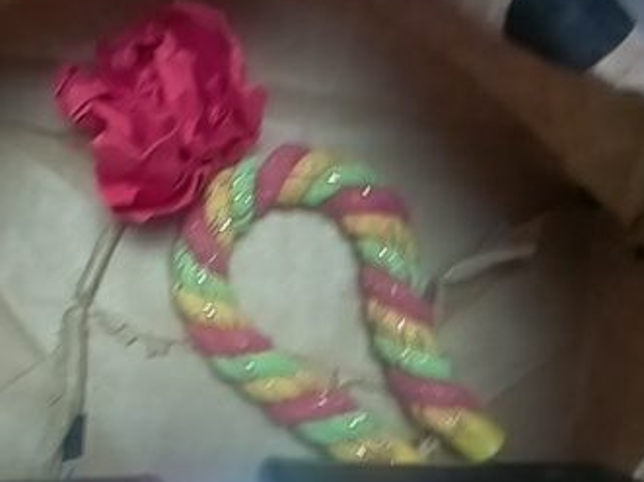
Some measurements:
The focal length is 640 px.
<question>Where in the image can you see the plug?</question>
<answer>I can't find the plug in this picture.</answer>
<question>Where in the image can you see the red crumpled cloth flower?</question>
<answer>x=166, y=111</answer>
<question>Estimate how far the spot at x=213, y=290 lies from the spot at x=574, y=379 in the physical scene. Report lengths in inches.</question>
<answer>The distance of the spot at x=574, y=379 from the spot at x=213, y=290 is about 4.6 inches.</answer>
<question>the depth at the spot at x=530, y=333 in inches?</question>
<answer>In this image, the depth of the spot at x=530, y=333 is roughly 8.4 inches.</answer>
